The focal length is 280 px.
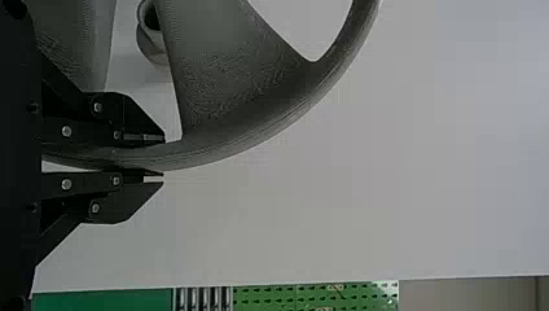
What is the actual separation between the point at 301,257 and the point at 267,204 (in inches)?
3.32

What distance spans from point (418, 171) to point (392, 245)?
110mm

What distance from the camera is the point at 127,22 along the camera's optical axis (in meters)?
0.361

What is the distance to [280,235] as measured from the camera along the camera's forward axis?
370 mm

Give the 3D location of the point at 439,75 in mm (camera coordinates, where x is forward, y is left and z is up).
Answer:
(407, -240, 121)

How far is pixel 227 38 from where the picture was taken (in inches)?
6.18

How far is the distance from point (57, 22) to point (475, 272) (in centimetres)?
52.9

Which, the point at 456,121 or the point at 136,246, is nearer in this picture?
the point at 136,246

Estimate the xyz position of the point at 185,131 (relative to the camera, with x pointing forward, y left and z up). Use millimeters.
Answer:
(158, 51, 15)

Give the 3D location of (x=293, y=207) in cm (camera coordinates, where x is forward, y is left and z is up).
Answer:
(37.4, -2.3, -6.6)

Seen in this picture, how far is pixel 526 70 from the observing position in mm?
424

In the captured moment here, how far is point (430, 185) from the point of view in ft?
1.301

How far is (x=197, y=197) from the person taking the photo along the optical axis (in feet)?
1.184

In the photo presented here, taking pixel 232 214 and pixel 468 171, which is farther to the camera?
pixel 468 171

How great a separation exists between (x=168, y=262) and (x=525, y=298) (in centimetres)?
197.3

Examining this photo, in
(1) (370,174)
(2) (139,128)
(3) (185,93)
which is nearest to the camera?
(2) (139,128)

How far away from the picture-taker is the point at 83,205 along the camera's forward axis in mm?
110

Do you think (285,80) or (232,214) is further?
(232,214)

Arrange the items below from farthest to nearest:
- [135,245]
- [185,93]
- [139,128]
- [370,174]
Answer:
[370,174], [135,245], [185,93], [139,128]

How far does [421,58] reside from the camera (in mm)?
405

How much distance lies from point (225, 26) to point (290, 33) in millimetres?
253

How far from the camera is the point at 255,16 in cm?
16.1

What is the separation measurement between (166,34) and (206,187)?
0.780ft
